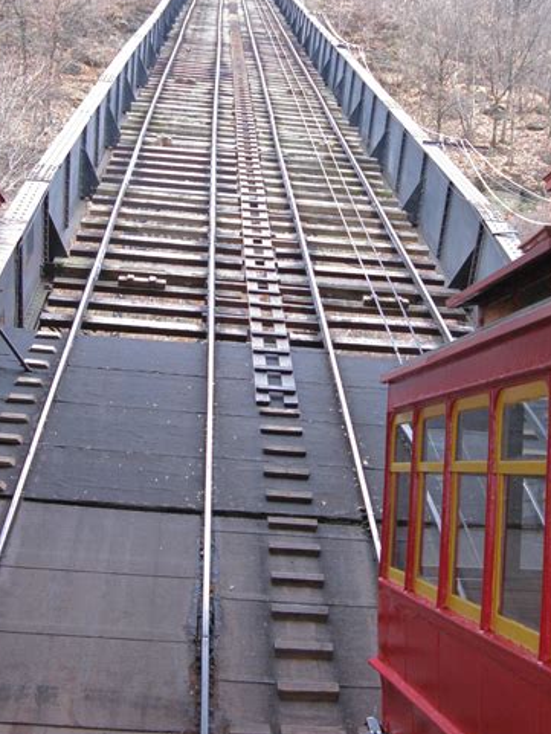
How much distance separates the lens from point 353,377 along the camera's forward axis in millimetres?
10960

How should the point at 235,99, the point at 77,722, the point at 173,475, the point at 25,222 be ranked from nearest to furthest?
the point at 77,722
the point at 173,475
the point at 25,222
the point at 235,99

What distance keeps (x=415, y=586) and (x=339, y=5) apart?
4416cm

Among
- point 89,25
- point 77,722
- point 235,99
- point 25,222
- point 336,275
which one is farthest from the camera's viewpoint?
point 89,25

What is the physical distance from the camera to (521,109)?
96.0 ft

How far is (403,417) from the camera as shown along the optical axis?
17.9 ft

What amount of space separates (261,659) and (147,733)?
1.00 metres

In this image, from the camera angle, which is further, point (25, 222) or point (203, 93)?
point (203, 93)

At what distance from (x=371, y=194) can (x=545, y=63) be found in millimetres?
14258

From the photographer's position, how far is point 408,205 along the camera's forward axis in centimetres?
1722

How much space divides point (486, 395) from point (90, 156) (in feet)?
46.3

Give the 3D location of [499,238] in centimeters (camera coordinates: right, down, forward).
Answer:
(266, -152, 1236)

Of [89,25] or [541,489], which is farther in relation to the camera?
[89,25]

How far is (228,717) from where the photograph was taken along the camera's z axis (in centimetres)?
605

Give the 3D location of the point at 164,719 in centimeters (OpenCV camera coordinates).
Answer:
(-64, 201, 599)

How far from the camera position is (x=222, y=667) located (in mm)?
6490

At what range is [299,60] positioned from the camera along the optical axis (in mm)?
32524

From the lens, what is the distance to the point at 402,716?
16.5 feet

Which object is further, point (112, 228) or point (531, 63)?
point (531, 63)

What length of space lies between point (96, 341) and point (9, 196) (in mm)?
9379

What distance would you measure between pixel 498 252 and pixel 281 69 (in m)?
20.3

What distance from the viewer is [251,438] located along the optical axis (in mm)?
9610

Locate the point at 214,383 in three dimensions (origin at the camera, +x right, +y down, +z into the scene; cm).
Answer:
(-62, 17, 1062)
